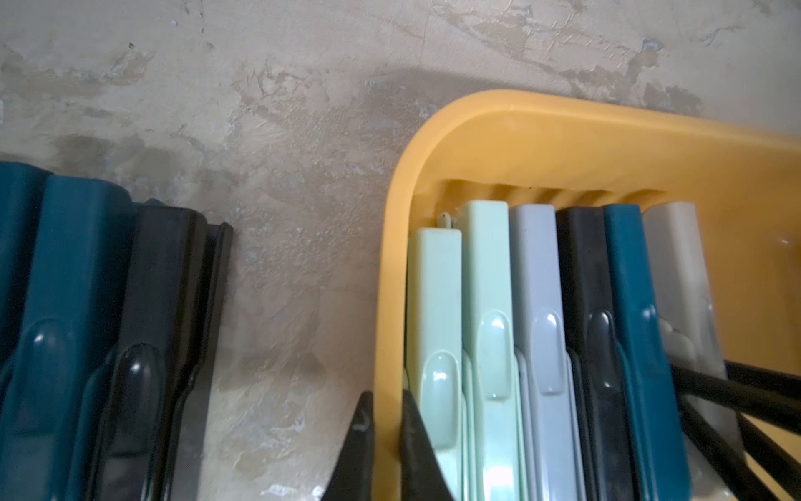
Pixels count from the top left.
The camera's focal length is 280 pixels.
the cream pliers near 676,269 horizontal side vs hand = Right.
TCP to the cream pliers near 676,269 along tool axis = 7 cm.
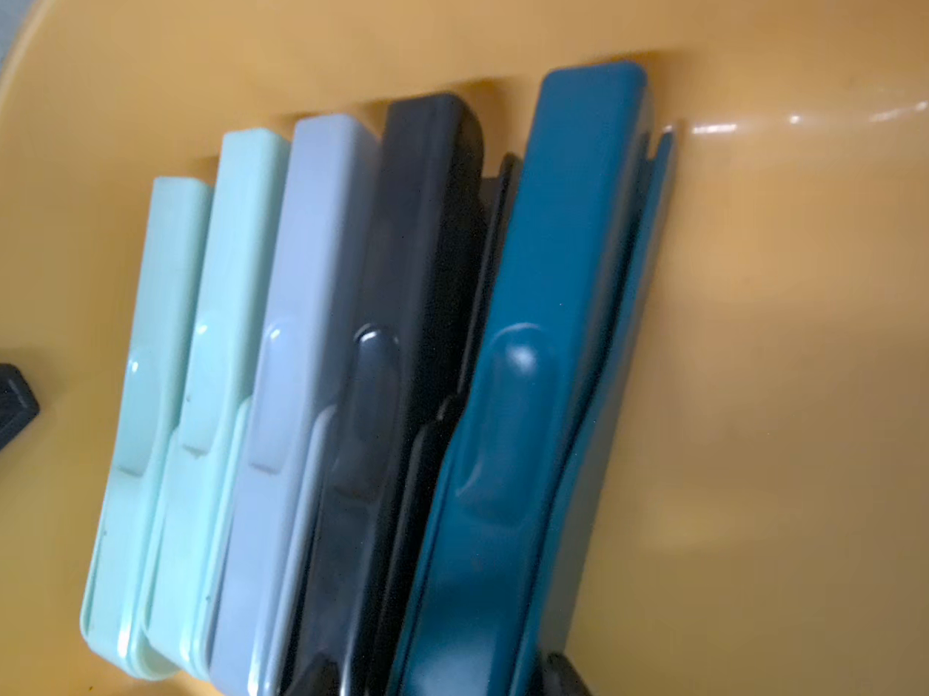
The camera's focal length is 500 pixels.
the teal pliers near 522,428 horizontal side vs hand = Right.
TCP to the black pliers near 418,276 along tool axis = 4 cm.
